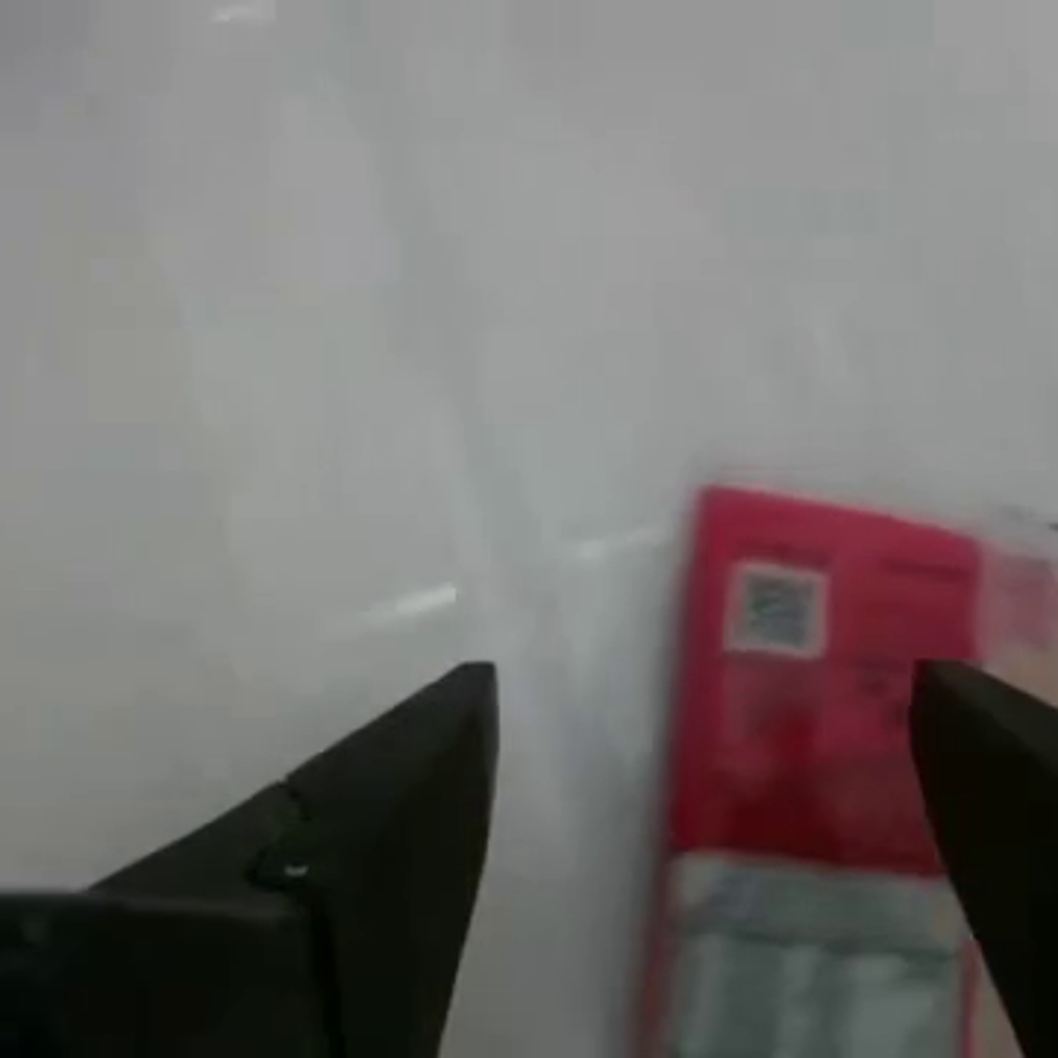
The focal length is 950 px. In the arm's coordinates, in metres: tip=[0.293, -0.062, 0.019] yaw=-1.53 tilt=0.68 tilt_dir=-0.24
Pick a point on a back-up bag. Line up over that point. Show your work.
Back-up bag: pixel (841, 724)
Where the gripper would land: (655, 711)
Offset right in the image ≈ 0.023 m
Offset up in the image ≈ -0.002 m
Image right, in the arm's axes = (cos(yaw), sin(yaw)) = (cos(-1.53), sin(-1.53)) = (0.041, -0.999)
Image up, in the arm's axes = (-sin(yaw), cos(yaw)) = (0.999, 0.041)
Move = offset right × image right + offset up × image up = 0.023 × (0.041, -0.999) + (-0.002) × (0.999, 0.041) = (-0.001, -0.023) m
Goal = tip + move = (0.293, -0.062) + (-0.001, -0.023) = (0.292, -0.085) m
Distance to move = √((-0.001)² + (-0.023)²) = 0.023 m
Lined up before moving (within 0.02 m)? 0.023 ≥ 0.02, so no
